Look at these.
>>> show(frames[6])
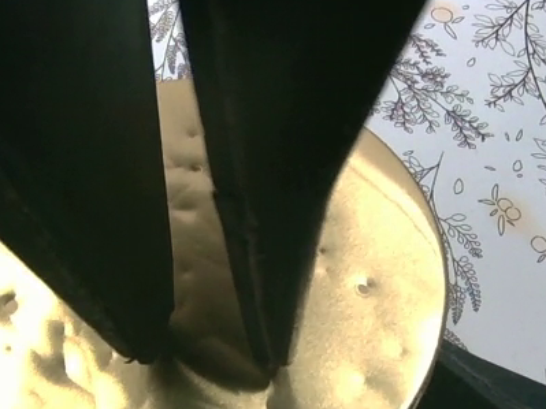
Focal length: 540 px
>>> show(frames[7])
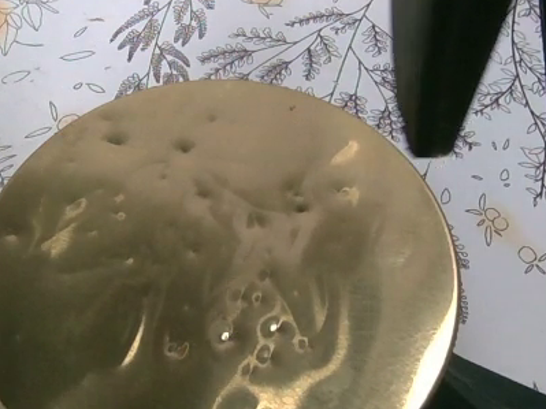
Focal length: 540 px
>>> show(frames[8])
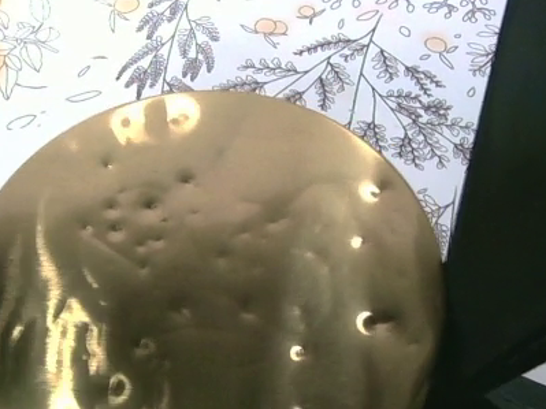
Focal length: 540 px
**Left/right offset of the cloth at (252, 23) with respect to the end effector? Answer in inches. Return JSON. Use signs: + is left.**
{"left_in": -0.4}

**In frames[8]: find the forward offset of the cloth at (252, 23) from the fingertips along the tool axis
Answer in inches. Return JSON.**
{"answer_in": 5.3}

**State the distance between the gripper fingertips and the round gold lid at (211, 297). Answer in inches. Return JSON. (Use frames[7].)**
{"answer_in": 2.6}

